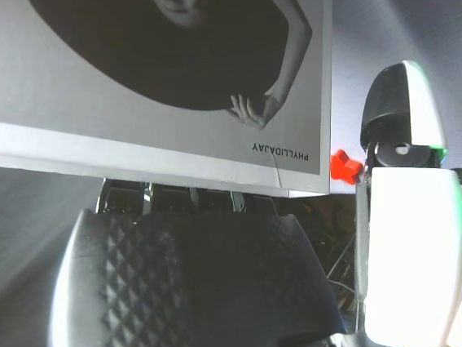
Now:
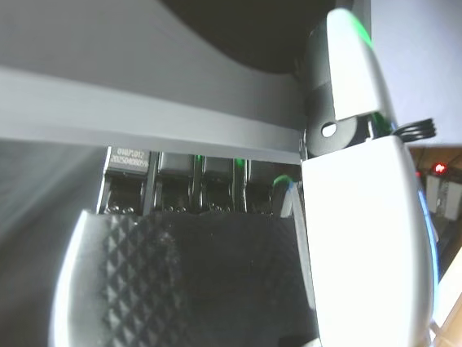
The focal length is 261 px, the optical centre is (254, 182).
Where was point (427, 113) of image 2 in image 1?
hidden
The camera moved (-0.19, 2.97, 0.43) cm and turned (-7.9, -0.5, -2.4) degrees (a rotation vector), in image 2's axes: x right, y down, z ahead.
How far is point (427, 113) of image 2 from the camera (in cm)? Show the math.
Same point in image 1: hidden, so can't triangulate
Depth by eye ≈ 31.3 cm
